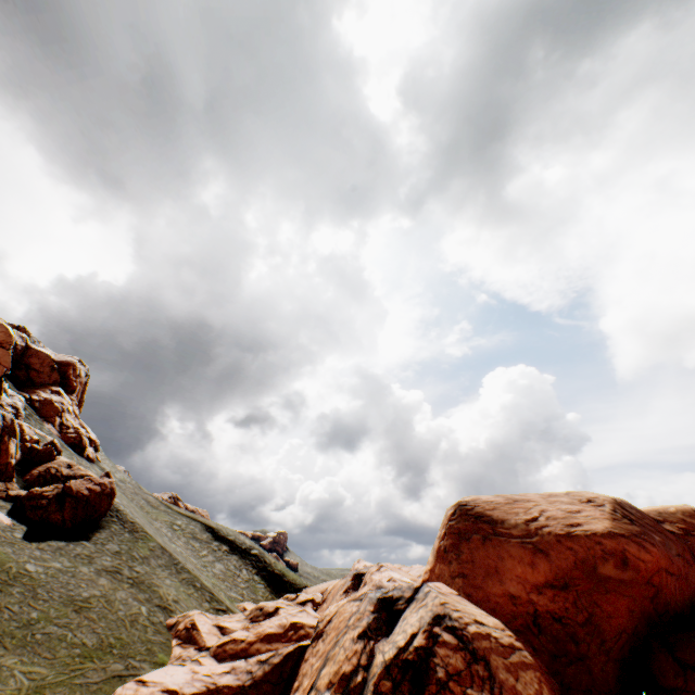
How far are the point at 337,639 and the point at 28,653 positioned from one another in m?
15.2

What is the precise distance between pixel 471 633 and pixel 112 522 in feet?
110

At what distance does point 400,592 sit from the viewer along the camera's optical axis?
17219 mm

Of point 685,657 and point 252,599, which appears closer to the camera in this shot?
point 685,657

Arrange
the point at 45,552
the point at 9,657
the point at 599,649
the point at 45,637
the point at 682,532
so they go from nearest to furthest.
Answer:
the point at 599,649
the point at 9,657
the point at 45,637
the point at 682,532
the point at 45,552

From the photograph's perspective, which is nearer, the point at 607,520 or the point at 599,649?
the point at 599,649

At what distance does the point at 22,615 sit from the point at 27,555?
235 inches

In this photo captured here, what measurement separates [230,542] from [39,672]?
42.1 meters

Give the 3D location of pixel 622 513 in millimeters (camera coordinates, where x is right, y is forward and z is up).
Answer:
(14866, 18766, -8943)

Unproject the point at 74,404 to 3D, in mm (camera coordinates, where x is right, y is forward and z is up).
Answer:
(-42539, 54125, -8880)

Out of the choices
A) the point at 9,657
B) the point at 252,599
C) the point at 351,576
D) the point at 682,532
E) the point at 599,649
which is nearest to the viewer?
the point at 599,649

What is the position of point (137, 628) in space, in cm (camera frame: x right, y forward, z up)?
(-1345, 2225, -1797)

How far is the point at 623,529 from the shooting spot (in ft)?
55.3

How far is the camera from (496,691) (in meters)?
11.8

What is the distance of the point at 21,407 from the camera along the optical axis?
39.9m

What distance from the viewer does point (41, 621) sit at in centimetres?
1905

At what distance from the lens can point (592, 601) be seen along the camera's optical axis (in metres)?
15.4

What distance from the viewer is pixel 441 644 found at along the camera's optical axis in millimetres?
13359

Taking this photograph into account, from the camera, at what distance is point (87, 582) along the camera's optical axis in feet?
78.6

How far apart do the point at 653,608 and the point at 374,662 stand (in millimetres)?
12792

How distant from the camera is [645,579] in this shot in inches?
611

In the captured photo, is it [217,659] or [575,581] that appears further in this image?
[217,659]

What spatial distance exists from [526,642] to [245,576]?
151 feet
